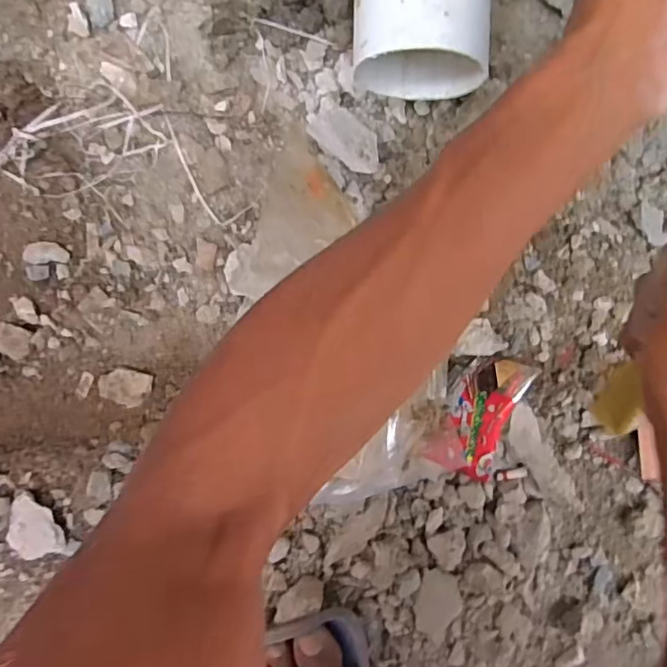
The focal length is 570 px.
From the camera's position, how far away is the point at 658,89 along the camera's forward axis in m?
0.240

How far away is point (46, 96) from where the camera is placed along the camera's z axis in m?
0.451

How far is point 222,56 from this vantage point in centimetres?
45.6

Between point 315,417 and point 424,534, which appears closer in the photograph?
point 315,417

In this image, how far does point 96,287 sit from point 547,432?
1.285 feet

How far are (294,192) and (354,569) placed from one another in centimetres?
30.3

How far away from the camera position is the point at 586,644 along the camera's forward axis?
48.3 cm

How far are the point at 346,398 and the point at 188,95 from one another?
0.350m

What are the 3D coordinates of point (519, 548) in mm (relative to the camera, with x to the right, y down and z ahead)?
(158, 182, 477)

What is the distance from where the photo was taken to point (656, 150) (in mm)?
462

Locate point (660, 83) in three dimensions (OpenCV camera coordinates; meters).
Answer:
(0.144, -0.110, 0.240)

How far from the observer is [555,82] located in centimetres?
23.4

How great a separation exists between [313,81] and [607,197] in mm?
270

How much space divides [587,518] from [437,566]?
0.139 meters

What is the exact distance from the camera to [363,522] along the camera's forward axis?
1.501 ft

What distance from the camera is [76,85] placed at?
453 millimetres

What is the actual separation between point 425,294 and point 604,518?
1.244 ft

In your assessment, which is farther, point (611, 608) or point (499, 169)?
point (611, 608)

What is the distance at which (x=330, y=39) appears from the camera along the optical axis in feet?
1.556

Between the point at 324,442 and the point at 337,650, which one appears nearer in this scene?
the point at 324,442

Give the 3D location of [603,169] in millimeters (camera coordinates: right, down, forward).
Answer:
(231, -140, 471)
